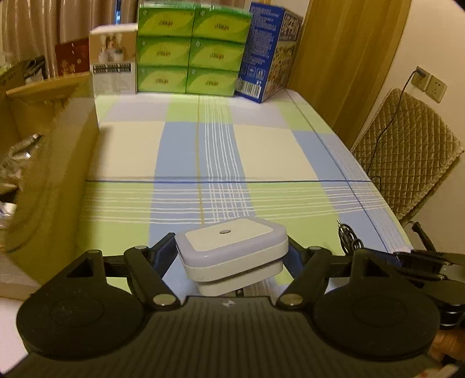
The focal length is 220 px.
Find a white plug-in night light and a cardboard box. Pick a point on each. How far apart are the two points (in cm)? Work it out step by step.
White plug-in night light: pixel (232, 247), depth ≈ 11.0 cm
Cardboard box: pixel (49, 163), depth ≈ 16.1 cm
Difference in the image plane ≈ 18.8 cm
Depth difference = 16.1 − 11.0 = 5.1 cm
Total distance = √(difference in the image plane² + depth difference²) = √(18.8² + 5.1²) = 19.5 cm
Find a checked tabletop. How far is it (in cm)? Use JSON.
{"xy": [270, 151], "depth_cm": 42.1}
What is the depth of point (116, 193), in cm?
28.7
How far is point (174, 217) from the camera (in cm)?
28.0
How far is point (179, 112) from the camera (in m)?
0.47
